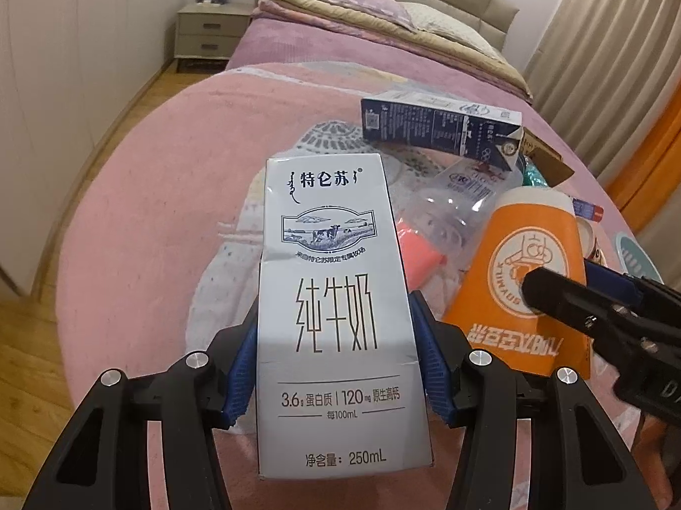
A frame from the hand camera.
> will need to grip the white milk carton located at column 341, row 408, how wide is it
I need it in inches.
1.9
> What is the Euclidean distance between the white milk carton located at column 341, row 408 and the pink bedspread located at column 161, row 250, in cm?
12.6
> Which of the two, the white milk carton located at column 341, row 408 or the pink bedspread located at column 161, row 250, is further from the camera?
pink bedspread
